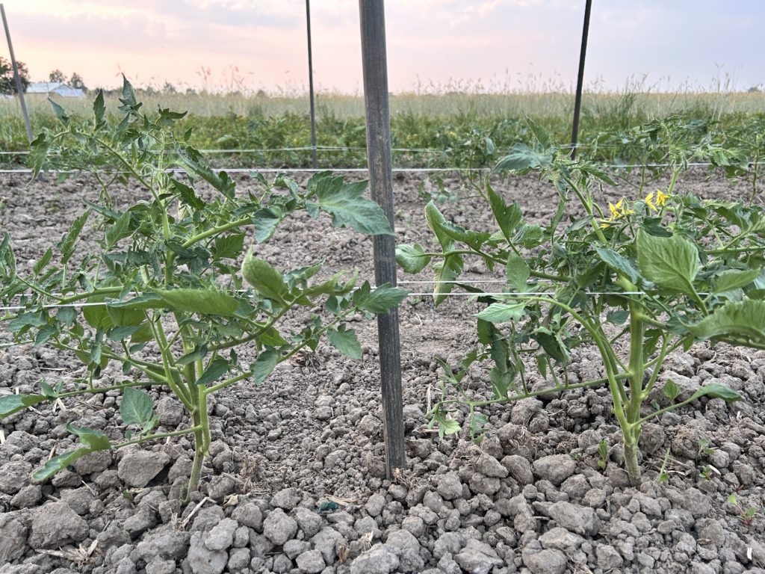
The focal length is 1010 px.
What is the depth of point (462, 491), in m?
1.299
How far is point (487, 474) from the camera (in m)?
1.320
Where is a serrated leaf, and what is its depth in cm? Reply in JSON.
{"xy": [200, 301], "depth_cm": 104.9}
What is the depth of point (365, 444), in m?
1.425
